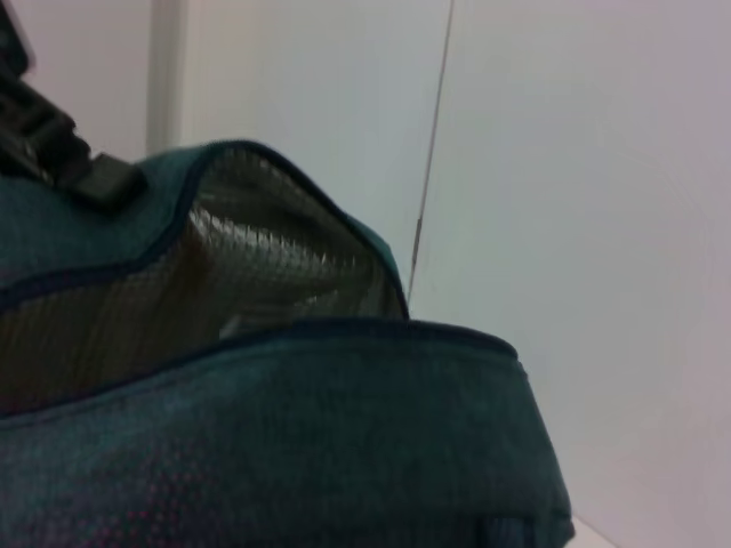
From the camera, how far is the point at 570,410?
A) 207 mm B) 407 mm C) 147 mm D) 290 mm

B

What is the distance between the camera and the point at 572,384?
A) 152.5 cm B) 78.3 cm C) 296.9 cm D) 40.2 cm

D

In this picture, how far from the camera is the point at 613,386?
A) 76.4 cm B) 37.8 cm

B

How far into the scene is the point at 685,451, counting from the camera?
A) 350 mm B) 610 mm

A

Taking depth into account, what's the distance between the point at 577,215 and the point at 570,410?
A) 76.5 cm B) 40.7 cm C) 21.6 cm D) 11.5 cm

D

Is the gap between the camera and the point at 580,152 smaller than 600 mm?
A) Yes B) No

A

